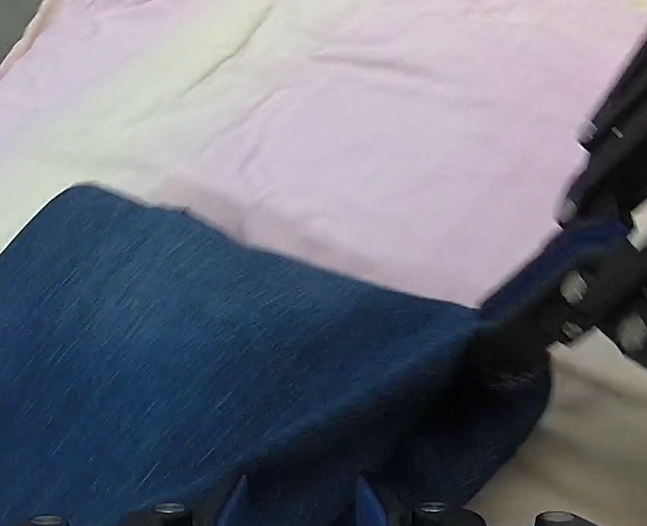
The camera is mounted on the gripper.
(1) Please tell me the depth of the spot at pixel (175, 72) as seen from the camera. Tell me briefly.
Solution: Roughly 49.1 cm from the viewpoint.
(2) Please tell me the depth of the spot at pixel (628, 405) as seen from the camera. Tell me briefly.
Solution: Roughly 17.4 cm from the viewpoint.
(3) Please tell me the depth of the spot at pixel (532, 503) as seen from the camera. Tell me briefly.
Solution: Roughly 16.5 cm from the viewpoint.
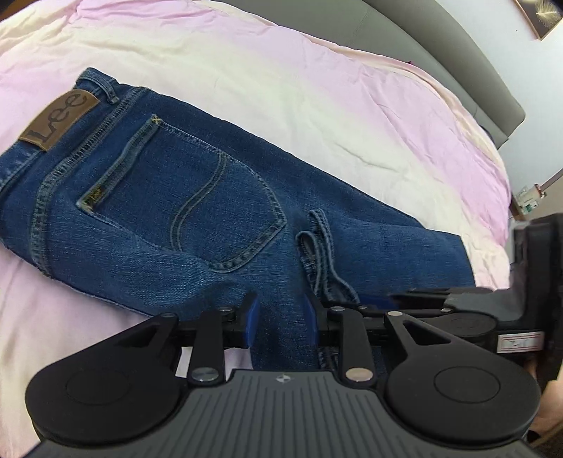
(4) Please tell me the depth of the spot at pixel (209, 330) as seen from the camera. Tell me briefly.
Solution: Roughly 8.4 cm from the viewpoint.
(5) Please tell me the depth of the spot at pixel (383, 138) as seen from the camera. Tell me briefly.
Solution: Roughly 48.2 cm from the viewpoint.
(6) Please tell me the depth of the spot at pixel (276, 69) as seen from the camera. Tell me briefly.
Solution: Roughly 40.5 cm from the viewpoint.
